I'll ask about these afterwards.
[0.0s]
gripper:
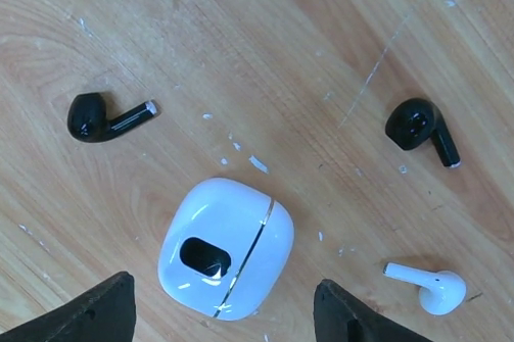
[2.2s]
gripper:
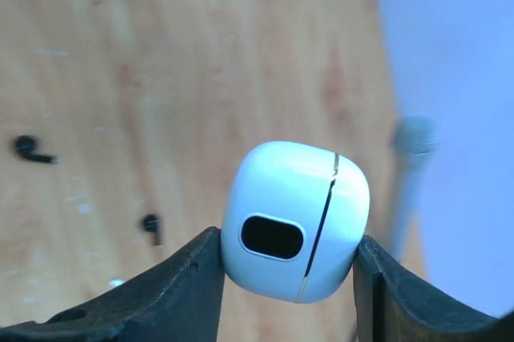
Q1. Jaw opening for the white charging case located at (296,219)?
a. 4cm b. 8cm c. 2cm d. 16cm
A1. a.

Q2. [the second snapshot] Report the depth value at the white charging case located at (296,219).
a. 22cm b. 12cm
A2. b.

